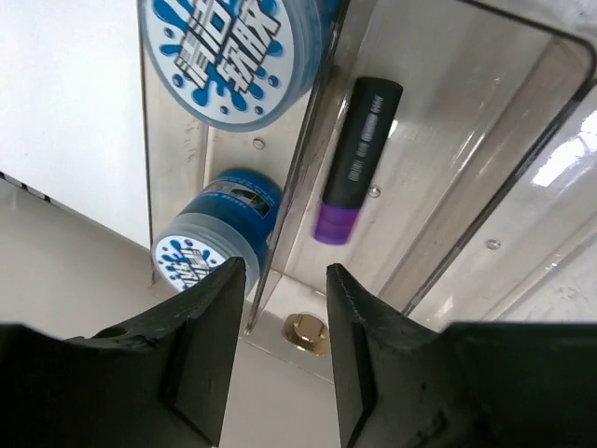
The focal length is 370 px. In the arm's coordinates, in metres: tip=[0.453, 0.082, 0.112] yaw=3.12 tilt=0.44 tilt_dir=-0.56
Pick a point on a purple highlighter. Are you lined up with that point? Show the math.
Purple highlighter: pixel (376, 95)
Where the gripper would land: (341, 176)
Error right in the image ~ 0.013 m
Error up in the image ~ 0.045 m
Image right, in the arm's axes = (cos(yaw), sin(yaw)) = (cos(3.12), sin(3.12)) = (-1.000, 0.022)
Image up, in the arm's axes = (-sin(yaw), cos(yaw)) = (-0.022, -1.000)
Move = error right * image right + error up * image up = 0.013 * (-1.000, 0.022) + 0.045 * (-0.022, -1.000) = (-0.014, -0.045) m
Goal = tip + move = (0.453, 0.082) + (-0.014, -0.045) = (0.439, 0.037) m
Distance to move = sqrt((-0.014)**2 + (-0.045)**2) = 0.047 m
Lined up (within 0.02 m)? 0.047 >= 0.02, so no
